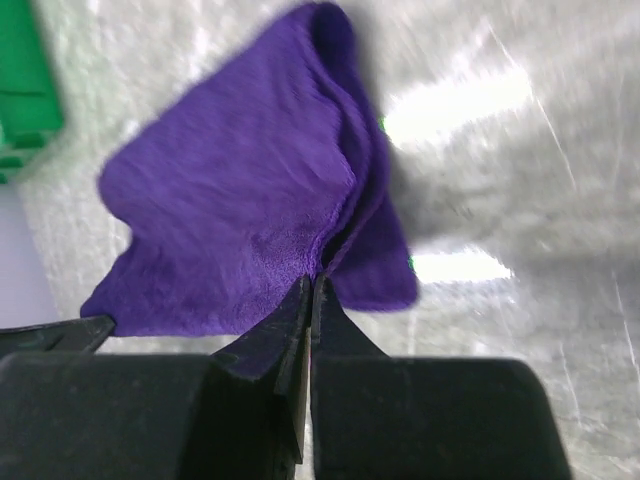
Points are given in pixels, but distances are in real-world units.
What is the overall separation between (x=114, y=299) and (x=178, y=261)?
6.2cm

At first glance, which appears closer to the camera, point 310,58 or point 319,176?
point 310,58

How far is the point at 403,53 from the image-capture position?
0.169 metres

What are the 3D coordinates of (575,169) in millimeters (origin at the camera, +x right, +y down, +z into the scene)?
(88, -24, 139)

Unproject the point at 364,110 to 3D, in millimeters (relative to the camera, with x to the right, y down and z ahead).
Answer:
(17, -59, 182)

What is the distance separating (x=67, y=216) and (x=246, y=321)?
385 millimetres

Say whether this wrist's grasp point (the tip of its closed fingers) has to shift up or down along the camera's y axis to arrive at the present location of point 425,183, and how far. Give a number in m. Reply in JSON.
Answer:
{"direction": "up", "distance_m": 0.043}

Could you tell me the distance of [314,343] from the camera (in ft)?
0.279

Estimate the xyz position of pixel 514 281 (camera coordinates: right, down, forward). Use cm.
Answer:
(7.7, 1.8, 16.2)

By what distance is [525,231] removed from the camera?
15.5cm

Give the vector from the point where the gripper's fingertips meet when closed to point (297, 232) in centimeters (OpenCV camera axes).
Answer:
(-1.2, -2.1, 7.3)

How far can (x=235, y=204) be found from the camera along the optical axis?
0.257 meters

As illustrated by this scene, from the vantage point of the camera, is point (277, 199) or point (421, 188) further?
point (277, 199)

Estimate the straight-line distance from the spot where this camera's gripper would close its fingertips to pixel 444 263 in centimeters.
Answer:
6.7

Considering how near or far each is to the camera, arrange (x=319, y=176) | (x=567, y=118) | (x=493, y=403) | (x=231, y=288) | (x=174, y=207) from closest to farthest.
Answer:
(x=493, y=403)
(x=567, y=118)
(x=319, y=176)
(x=231, y=288)
(x=174, y=207)

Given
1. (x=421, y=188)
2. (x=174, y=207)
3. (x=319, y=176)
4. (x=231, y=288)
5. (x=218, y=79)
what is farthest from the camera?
(x=174, y=207)

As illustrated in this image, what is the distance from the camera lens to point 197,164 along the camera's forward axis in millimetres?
268

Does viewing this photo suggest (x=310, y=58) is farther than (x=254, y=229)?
No

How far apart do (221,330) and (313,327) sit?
0.204 meters

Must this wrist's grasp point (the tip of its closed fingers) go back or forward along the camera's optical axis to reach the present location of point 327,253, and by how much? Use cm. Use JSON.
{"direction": "forward", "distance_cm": 4.3}

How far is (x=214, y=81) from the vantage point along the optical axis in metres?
0.234

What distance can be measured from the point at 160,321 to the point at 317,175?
0.188 m

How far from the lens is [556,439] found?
0.099ft

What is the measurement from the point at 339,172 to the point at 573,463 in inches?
6.44

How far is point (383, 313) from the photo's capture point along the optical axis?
0.693 ft

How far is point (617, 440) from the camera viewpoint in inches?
5.96

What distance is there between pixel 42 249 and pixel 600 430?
29.40 inches
